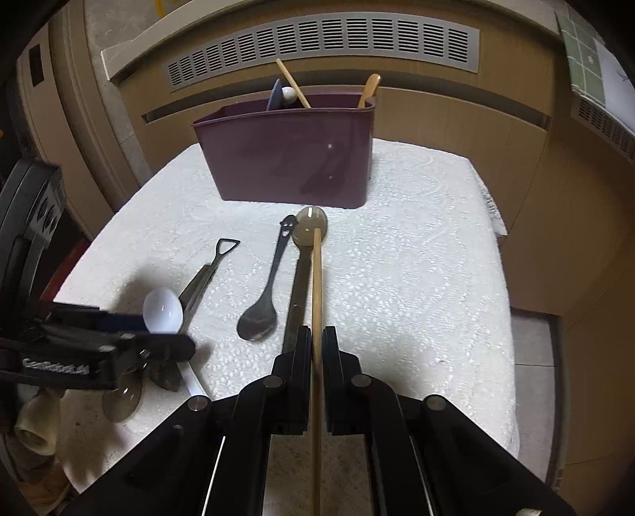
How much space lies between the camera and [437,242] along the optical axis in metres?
0.207

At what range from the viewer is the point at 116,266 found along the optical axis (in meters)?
0.231

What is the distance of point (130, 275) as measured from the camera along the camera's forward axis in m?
0.219

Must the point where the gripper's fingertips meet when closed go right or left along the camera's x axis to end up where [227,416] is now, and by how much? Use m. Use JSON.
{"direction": "left", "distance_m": 0.029}

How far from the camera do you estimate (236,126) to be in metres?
0.196

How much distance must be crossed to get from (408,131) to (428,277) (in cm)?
28.7

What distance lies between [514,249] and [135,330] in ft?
2.172

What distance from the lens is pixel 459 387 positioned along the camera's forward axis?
126 mm

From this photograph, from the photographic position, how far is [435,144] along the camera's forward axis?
1.104 ft

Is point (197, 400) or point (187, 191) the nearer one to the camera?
point (197, 400)

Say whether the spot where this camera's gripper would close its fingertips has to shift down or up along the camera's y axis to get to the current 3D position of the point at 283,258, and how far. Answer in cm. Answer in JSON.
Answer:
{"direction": "up", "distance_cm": 4.5}

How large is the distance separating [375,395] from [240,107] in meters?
0.320

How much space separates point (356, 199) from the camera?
0.237m

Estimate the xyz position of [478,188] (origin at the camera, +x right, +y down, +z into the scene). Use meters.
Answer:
(0.219, -0.108, 0.264)

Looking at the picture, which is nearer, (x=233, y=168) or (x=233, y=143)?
(x=233, y=143)

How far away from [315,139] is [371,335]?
0.547 feet

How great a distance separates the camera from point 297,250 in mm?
215

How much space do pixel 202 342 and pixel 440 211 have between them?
0.260 metres

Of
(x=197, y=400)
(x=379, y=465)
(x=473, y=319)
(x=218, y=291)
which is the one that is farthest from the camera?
(x=218, y=291)

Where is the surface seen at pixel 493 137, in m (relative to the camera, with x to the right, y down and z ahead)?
(0.293, -0.216, 0.280)

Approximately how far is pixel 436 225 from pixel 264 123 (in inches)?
7.54

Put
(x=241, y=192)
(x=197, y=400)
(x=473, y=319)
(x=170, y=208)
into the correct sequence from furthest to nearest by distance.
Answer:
1. (x=170, y=208)
2. (x=241, y=192)
3. (x=473, y=319)
4. (x=197, y=400)

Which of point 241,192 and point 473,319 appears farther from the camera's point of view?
point 241,192

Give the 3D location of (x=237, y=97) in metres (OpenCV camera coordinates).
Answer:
(-0.152, -0.329, 0.368)

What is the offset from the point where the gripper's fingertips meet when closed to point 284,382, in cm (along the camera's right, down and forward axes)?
(-1.2, 0.1, -5.5)

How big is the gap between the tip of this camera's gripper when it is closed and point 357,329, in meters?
0.044

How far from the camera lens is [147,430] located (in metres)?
0.118
